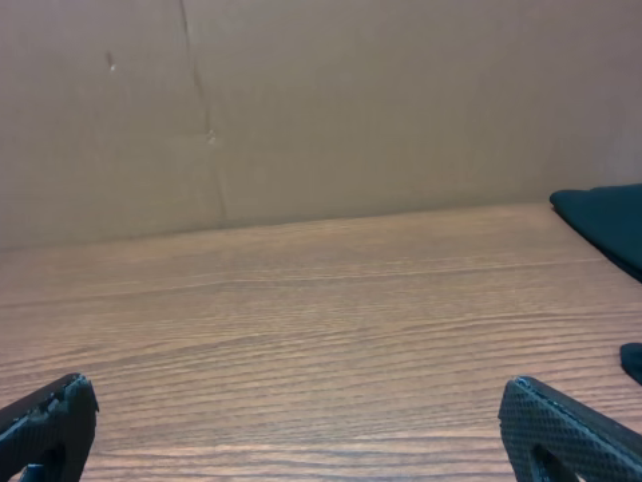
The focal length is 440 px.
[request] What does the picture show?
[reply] Two dark, ridged gripper fingers are spread apart over a wood-grain surface, with a plain brownish-grey wall behind and dark green, fabric-like material at the right edge.
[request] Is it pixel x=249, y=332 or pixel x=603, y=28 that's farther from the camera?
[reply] pixel x=603, y=28
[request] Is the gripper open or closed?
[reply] It's open.
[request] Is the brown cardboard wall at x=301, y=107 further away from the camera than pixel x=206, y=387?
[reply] yes
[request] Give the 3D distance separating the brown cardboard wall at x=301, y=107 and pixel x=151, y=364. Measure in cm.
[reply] 36
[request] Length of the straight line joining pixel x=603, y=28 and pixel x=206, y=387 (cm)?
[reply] 62
